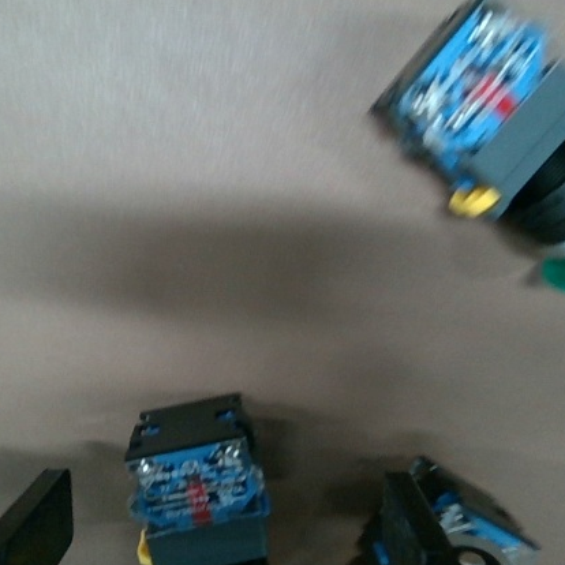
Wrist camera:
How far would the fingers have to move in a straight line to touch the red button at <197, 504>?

0.021 m.

